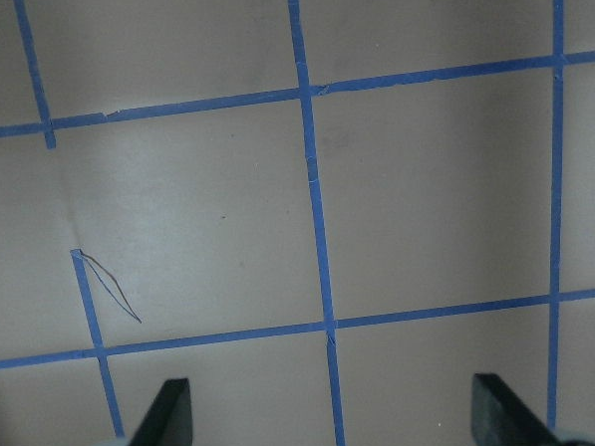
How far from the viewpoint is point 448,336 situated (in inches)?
19.63

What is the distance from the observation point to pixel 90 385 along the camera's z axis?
0.51 metres

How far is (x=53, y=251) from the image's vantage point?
18.37 inches

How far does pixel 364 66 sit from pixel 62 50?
27.8cm

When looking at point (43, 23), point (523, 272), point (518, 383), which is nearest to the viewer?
point (43, 23)

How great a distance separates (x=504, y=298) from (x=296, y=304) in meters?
0.22

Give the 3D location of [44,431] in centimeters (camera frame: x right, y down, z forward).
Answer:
(-28.5, 23.5, 51.9)

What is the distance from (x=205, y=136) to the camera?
441 mm

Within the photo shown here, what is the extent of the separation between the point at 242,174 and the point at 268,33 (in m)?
0.13

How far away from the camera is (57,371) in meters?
0.50

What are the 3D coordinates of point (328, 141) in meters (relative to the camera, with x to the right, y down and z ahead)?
(0.030, -0.079, 0.445)

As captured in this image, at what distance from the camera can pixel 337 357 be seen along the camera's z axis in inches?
19.79

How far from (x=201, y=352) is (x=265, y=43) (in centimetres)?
32.4

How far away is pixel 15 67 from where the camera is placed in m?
0.42

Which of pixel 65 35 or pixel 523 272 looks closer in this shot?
pixel 65 35

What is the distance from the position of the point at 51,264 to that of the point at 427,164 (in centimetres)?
39.2

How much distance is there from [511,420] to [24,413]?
1.827 ft

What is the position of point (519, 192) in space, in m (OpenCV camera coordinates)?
(0.223, -0.030, 0.461)

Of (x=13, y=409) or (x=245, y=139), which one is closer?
(x=245, y=139)

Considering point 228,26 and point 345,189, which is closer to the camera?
point 228,26

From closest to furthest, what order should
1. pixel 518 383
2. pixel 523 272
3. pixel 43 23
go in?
pixel 43 23, pixel 523 272, pixel 518 383

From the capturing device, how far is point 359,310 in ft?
1.60

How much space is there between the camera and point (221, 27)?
16.43 inches
